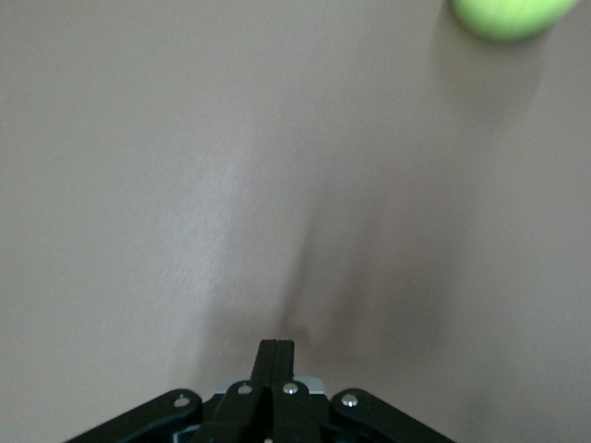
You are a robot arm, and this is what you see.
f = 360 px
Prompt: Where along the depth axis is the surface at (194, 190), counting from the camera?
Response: About 0.191m.

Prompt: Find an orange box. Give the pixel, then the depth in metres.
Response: The camera can't see the orange box from here.

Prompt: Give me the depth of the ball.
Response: About 0.181m.

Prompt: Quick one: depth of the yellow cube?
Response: I'd need a view that shows the yellow cube, and this one doesn't.

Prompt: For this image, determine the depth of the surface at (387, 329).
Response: About 0.190m.

